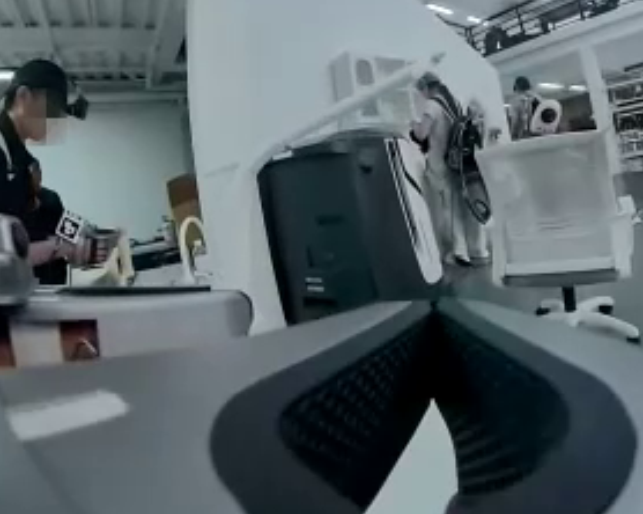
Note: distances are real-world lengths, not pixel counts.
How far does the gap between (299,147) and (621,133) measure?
533.8 centimetres

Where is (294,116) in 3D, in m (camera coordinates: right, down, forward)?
(-0.235, -1.011, 2.515)

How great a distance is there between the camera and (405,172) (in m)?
1.611

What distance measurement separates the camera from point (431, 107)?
233.4 centimetres

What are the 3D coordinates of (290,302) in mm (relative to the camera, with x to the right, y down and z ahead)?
(-145, 209, 1743)

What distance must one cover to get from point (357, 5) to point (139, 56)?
8.421 ft

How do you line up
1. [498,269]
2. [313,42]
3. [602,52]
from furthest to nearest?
[602,52] → [313,42] → [498,269]

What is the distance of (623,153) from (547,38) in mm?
2329

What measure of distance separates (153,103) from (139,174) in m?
0.947

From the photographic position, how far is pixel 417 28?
315.7cm

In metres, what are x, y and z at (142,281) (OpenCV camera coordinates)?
(-0.971, 0.169, 1.996)

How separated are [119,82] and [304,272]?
4144 millimetres

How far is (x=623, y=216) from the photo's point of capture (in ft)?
2.821

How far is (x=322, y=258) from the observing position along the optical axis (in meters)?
1.546

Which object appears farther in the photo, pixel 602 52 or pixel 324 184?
pixel 602 52

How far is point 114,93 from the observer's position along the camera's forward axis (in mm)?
4055

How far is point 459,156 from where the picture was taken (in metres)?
2.326

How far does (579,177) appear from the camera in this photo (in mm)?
868

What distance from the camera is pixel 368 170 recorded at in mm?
1446

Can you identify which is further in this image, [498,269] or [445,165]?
[445,165]

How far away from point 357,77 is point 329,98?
30.0cm

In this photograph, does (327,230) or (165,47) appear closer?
(327,230)

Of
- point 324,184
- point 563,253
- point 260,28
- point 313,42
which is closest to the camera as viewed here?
point 563,253
